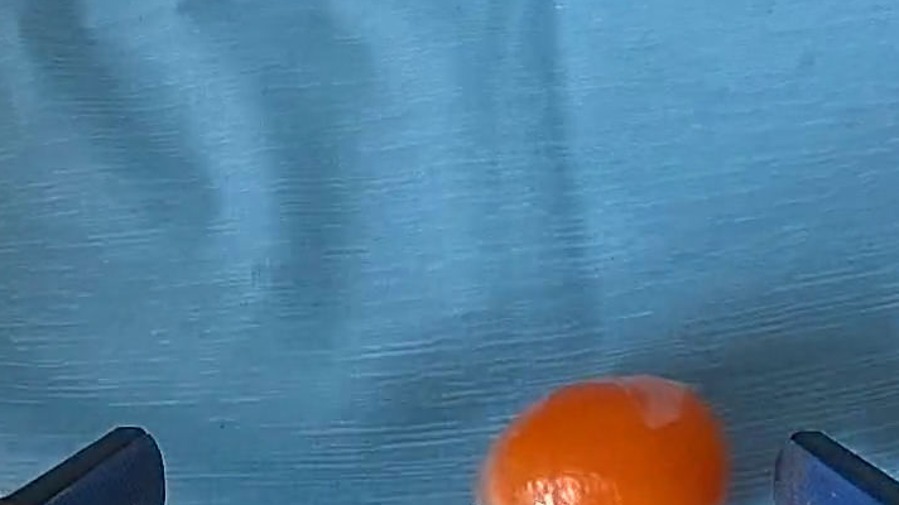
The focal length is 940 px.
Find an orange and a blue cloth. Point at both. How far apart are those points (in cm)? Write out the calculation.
Orange: pixel (605, 479), depth ≈ 13.9 cm
Blue cloth: pixel (251, 63), depth ≈ 19.4 cm
Offset across the image ≈ 9.9 cm
Depth offset = 19.4 - 13.9 = 5.5 cm
Distance = sqrt(offset across the image^2 + depth offset^2) = sqrt(9.9^2 + 5.5^2) = 11.3 cm
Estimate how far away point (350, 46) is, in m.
0.194
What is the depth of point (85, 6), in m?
0.202
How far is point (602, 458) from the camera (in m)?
0.140
